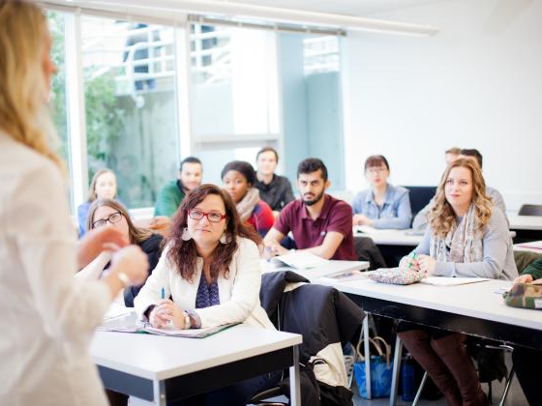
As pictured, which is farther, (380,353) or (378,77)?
(378,77)

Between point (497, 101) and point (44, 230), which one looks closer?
point (44, 230)

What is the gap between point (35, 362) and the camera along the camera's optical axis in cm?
156

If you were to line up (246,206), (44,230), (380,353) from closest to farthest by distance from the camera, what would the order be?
(44,230) < (380,353) < (246,206)

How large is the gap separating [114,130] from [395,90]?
346 centimetres

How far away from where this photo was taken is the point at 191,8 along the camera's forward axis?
5546 millimetres

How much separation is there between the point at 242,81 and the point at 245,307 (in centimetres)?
602

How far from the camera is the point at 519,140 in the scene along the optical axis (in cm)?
807

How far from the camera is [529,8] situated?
7.93m

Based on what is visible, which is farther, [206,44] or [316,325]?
[206,44]

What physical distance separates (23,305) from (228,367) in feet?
3.75

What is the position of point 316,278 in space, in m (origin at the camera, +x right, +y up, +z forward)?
(0.24, -0.41, 4.19)

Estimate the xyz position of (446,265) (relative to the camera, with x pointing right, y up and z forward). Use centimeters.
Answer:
(93, -33, 408)

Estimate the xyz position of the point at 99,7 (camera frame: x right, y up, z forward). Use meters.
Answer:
(-1.59, 1.81, 7.12)

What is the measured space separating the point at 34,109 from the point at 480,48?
748 cm

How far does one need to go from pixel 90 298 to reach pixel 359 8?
7.93 meters

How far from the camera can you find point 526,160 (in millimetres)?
8011

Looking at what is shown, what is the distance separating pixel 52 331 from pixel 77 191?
589 cm

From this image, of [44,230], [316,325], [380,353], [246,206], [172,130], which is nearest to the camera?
[44,230]

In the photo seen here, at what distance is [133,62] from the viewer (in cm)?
769

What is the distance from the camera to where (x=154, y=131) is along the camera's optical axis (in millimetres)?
7995

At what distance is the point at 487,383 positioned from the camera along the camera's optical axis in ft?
15.0

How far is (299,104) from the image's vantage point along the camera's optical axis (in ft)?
31.7
